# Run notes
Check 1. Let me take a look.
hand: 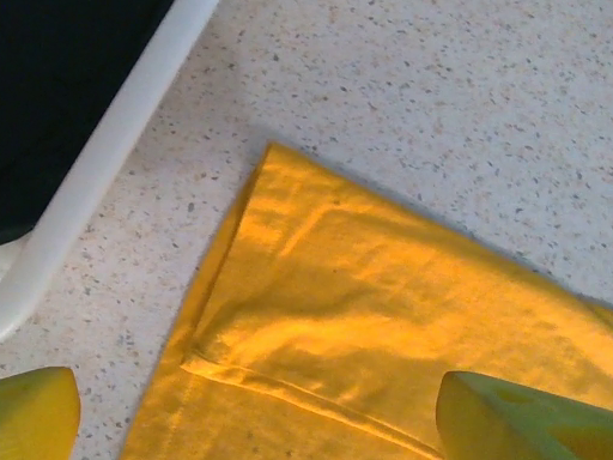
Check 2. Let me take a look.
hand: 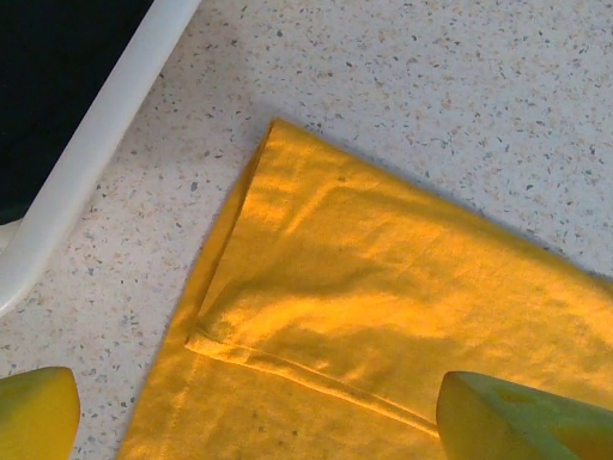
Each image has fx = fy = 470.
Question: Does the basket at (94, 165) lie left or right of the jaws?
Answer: Left.

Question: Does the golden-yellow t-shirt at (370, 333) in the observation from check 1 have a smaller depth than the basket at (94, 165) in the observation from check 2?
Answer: No.

